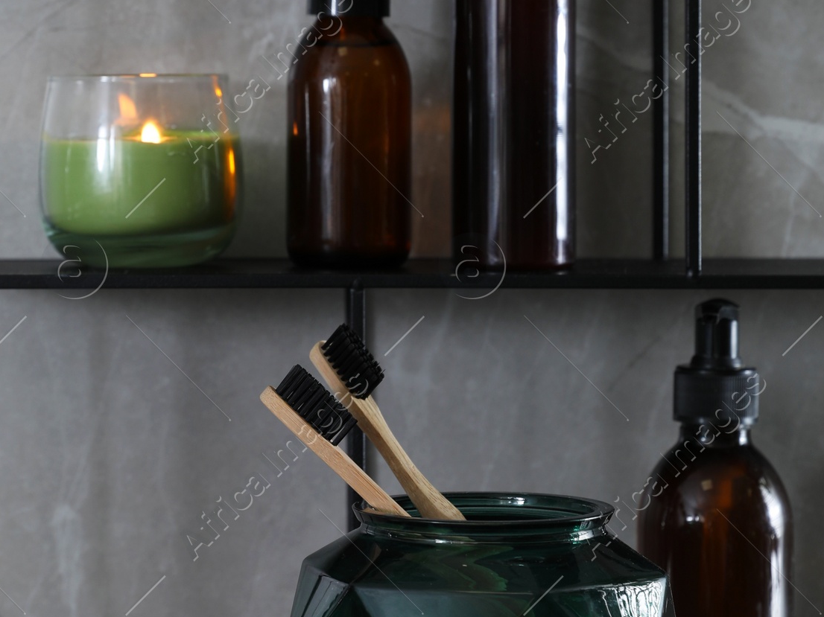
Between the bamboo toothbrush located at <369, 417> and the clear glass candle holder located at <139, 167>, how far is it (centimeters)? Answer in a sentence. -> From the clear glass candle holder located at <139, 167> to the bamboo toothbrush located at <369, 417> it is 14.5 centimeters.
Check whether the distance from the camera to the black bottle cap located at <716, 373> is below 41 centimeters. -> No.
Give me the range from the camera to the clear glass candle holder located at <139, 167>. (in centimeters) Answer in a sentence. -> The camera is separated from the clear glass candle holder located at <139, 167> by 94.7 centimeters.
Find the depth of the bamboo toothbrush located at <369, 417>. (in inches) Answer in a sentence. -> Relative to the camera, the bamboo toothbrush located at <369, 417> sits at a depth of 35.1 inches.
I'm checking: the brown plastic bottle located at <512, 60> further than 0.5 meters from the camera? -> Yes.
